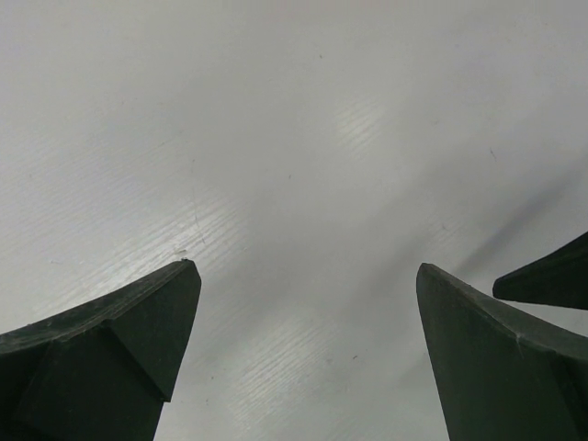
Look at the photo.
Of pixel [132, 226] and pixel [381, 34], the one with the larger depth is pixel [381, 34].
The real-world distance between pixel [73, 265] and pixel [381, 34] is approximately 335 mm.
The distance from the camera to pixel [187, 252] is 325 mm.
The distance from the camera to pixel [376, 285] comes out to 351 mm.
Straight-line distance, pixel [132, 226] to pixel [168, 268]: 205 mm.
The range from the camera to pixel [168, 268] is 132 mm.
Looking through the camera, pixel [164, 73] is about 337 mm away.
